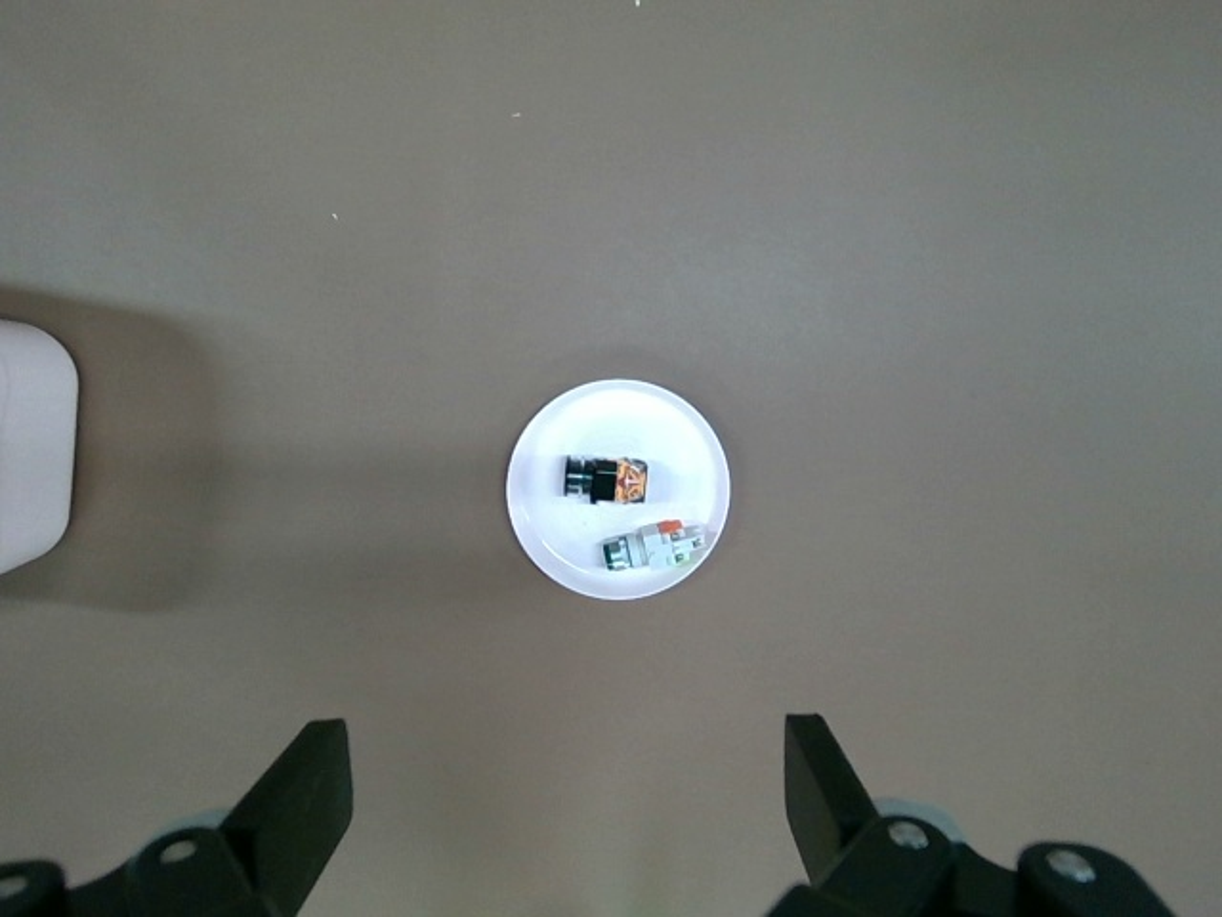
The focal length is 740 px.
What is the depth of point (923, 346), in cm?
61.9
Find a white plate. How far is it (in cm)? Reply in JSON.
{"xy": [613, 419], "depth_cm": 61.7}
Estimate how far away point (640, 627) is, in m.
0.65
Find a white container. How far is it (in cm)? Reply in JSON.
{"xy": [35, 363], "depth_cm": 54.5}
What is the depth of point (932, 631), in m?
0.65
